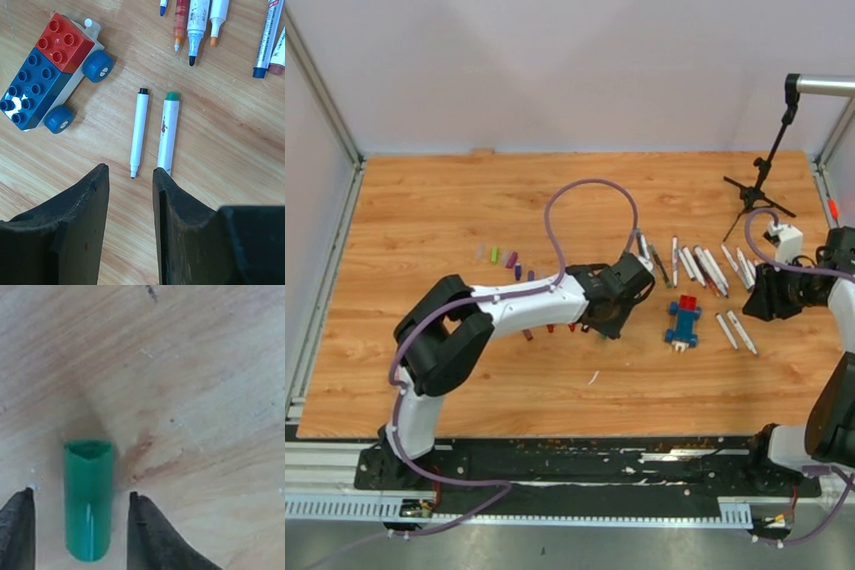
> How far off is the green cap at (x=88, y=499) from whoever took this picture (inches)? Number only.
6.0
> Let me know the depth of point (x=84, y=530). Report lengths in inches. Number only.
6.1
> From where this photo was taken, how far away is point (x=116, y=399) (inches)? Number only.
6.0
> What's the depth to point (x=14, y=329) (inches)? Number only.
5.7
